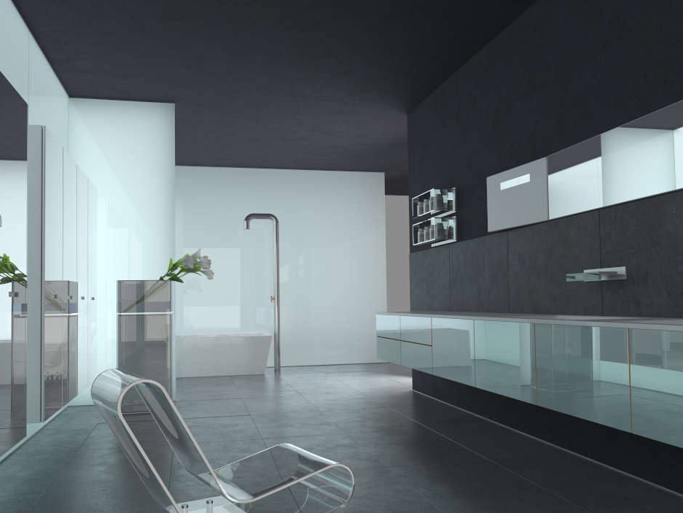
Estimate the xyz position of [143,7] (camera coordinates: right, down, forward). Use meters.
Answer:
(-1.72, -2.15, 5.67)

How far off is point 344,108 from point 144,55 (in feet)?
9.27

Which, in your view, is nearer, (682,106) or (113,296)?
(682,106)

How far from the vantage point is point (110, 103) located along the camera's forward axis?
8125mm

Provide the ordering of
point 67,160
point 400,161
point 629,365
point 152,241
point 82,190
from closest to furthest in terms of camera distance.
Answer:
point 629,365
point 67,160
point 82,190
point 152,241
point 400,161

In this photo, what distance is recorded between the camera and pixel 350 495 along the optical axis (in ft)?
11.5

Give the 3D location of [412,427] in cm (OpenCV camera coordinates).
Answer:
(69, 164, 617)

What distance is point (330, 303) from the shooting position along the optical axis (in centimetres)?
1249

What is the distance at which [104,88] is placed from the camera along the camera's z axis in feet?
25.4

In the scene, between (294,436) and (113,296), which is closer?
(294,436)

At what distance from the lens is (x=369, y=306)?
41.5ft

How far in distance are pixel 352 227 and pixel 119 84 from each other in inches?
236

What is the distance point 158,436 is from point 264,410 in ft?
5.18

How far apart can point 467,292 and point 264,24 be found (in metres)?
3.40

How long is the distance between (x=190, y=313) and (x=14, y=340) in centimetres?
796

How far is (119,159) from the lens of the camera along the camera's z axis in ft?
26.6

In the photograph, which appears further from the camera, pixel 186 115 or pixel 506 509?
pixel 186 115

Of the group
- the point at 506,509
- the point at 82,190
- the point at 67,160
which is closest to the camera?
the point at 506,509

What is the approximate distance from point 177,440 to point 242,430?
286 cm

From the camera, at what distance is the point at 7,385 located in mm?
3821

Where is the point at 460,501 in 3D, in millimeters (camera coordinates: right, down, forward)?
(717, 1478, 3860)

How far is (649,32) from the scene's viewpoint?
168 inches

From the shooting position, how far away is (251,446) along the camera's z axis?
5469 mm
